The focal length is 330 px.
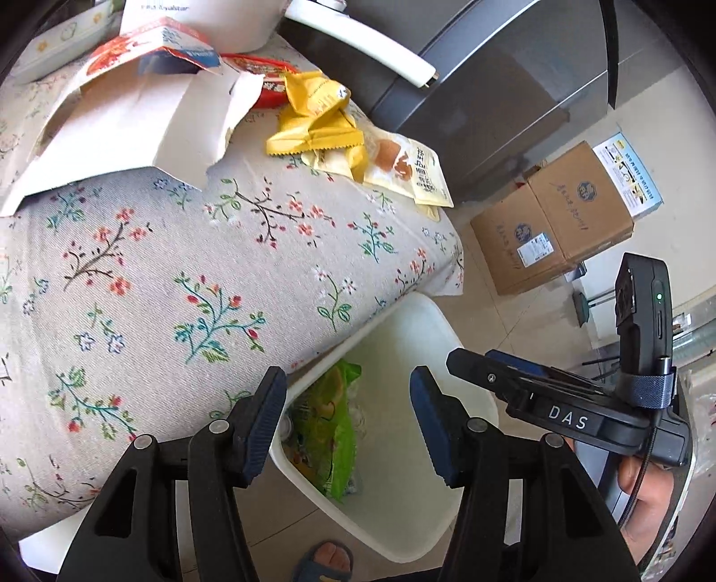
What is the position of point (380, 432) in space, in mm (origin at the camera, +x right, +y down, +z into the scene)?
(42, 176, 356)

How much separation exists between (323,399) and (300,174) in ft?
0.815

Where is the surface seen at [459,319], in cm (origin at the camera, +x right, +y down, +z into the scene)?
(31.0, 4.1, 74.9)

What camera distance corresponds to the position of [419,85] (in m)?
0.259

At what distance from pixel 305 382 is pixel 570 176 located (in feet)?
3.320

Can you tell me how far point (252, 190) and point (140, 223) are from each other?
0.075 metres

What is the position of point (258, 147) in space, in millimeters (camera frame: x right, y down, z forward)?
(-69, -119, 180)

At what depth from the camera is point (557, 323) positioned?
133.6 centimetres

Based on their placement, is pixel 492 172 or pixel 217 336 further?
pixel 492 172

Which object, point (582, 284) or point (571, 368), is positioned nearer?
point (571, 368)

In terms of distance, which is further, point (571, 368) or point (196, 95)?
point (571, 368)

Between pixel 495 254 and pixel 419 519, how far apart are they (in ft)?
3.093

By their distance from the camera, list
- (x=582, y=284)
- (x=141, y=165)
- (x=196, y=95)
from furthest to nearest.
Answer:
(x=582, y=284), (x=196, y=95), (x=141, y=165)

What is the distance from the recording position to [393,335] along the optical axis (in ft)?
1.088

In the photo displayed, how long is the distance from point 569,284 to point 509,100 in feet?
7.257

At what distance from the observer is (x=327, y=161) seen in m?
0.206

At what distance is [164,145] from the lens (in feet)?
0.363

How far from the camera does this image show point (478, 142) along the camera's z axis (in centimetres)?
53.3

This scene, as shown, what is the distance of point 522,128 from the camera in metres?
0.523

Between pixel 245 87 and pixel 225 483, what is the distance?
243 mm

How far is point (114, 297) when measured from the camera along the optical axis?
0.102 metres

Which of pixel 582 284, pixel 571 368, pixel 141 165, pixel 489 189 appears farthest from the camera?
pixel 582 284

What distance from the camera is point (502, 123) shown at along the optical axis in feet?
1.549
